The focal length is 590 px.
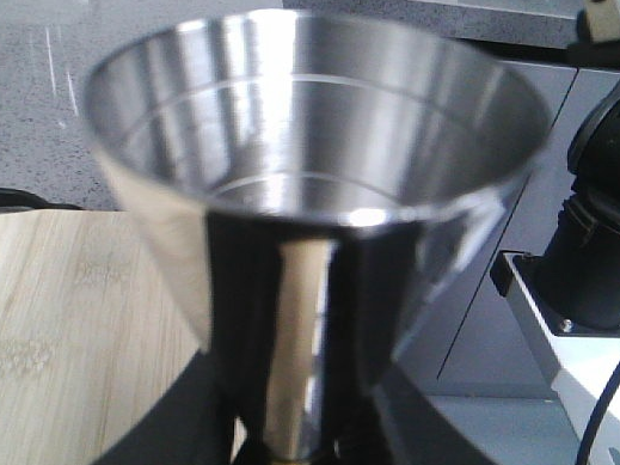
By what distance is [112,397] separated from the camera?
19.9cm

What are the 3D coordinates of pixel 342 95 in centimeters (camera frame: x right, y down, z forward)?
(0.6, -2.6, 11.0)

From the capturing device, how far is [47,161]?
326 millimetres

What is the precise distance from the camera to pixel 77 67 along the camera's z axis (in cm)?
42.1

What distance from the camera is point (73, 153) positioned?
337 mm

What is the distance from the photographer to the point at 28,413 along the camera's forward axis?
0.624ft

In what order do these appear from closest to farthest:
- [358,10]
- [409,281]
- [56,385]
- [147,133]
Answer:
[409,281] → [147,133] → [56,385] → [358,10]

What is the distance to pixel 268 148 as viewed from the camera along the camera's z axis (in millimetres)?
115

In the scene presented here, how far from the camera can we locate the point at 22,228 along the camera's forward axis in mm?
255

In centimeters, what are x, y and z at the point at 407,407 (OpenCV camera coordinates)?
(1.3, 2.3, 8.0)

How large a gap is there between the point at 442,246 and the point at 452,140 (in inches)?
1.82

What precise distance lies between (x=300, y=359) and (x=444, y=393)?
4.307 feet

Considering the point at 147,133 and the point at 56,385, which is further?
the point at 56,385

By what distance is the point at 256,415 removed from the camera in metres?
0.08

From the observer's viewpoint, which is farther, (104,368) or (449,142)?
(104,368)

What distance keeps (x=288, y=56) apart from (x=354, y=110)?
0.053 ft

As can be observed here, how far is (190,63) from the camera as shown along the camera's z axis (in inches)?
3.82

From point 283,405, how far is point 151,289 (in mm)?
173

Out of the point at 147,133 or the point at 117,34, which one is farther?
the point at 117,34

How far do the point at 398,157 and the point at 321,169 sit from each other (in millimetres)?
16

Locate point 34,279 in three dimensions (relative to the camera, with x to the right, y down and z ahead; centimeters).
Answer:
(-11.0, 1.8, 23.4)

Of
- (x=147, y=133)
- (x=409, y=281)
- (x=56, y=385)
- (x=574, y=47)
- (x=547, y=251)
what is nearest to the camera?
(x=409, y=281)

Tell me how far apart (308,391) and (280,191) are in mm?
54
